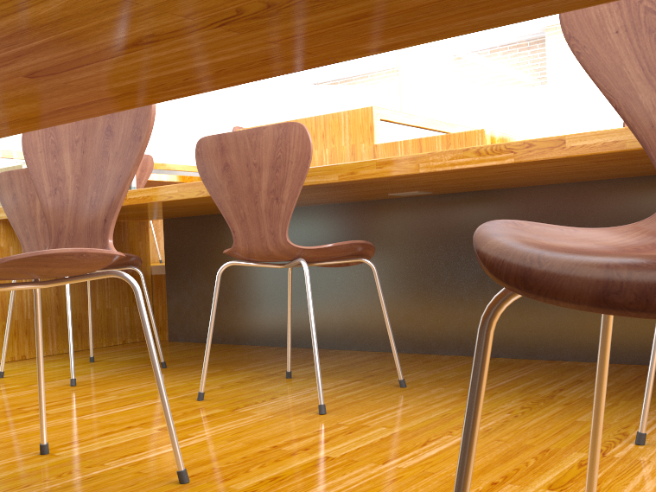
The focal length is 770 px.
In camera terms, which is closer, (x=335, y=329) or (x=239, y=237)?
(x=239, y=237)

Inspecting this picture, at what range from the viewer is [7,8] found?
53cm

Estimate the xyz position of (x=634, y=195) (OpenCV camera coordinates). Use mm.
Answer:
(906, -148, 2241)

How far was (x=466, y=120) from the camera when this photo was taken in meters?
7.53

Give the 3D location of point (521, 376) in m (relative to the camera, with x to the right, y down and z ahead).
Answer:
(0.55, 0.37, 2.15)

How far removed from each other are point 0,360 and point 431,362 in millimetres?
1693

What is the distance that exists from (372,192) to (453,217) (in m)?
0.36

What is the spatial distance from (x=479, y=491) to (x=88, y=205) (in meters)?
0.83

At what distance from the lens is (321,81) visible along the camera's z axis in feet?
29.2

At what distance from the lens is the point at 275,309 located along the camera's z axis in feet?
10.2

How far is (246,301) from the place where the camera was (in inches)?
126

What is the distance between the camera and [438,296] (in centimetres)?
265

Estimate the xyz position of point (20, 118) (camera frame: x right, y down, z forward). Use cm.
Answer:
(-37, -15, 93)

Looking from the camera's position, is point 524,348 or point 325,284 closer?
point 524,348

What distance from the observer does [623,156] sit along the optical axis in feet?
5.40

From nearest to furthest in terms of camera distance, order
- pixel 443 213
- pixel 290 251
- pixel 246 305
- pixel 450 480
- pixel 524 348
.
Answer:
pixel 450 480 → pixel 290 251 → pixel 524 348 → pixel 443 213 → pixel 246 305

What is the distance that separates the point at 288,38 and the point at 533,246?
258mm

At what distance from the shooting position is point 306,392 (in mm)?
2067

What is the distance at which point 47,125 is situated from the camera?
3.23ft

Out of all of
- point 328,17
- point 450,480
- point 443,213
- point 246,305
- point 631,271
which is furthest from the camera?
point 246,305

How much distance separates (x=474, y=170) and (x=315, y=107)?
6984 mm

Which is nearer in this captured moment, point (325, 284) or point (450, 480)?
point (450, 480)

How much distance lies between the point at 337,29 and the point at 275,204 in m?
1.29
